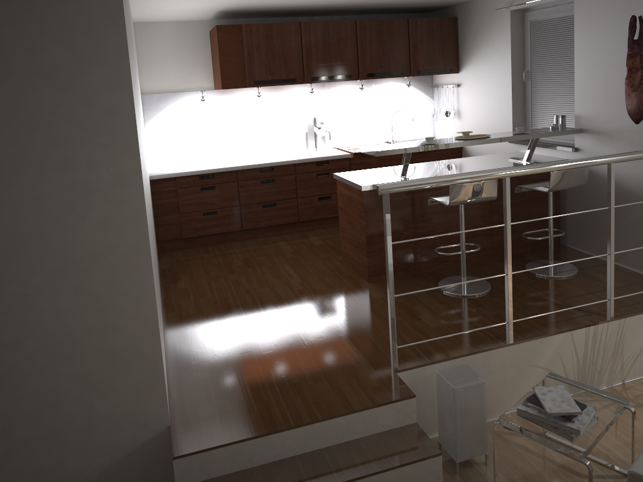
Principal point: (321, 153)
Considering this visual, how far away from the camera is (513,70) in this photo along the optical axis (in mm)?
5429

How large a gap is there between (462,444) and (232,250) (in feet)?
10.2

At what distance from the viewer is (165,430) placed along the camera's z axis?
2682 mm

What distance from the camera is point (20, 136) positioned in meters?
2.35

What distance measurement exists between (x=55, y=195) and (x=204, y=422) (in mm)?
1308

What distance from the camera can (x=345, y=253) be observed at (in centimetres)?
483

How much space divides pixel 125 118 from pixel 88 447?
1557mm

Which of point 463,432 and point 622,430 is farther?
point 622,430

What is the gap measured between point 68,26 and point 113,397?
171cm

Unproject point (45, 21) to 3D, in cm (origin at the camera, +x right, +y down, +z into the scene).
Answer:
(-117, -56, 233)

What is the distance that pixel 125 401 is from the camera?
261 centimetres

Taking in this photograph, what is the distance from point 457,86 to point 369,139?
121 cm

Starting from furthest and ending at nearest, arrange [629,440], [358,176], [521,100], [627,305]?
[521,100], [358,176], [627,305], [629,440]

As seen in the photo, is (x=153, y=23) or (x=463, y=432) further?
(x=153, y=23)

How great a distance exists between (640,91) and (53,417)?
4133 millimetres

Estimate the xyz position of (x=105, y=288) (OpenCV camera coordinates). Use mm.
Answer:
(-993, 622, 2524)

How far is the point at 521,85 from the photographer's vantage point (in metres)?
5.47

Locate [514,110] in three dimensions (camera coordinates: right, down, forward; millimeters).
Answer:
(1925, -422, 5481)

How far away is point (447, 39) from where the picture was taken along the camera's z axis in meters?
6.21

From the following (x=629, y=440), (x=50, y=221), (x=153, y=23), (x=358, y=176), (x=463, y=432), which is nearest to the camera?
(x=50, y=221)

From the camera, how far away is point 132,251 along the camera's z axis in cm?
254

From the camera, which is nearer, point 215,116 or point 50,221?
point 50,221

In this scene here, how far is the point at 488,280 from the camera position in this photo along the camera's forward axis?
4.24 m
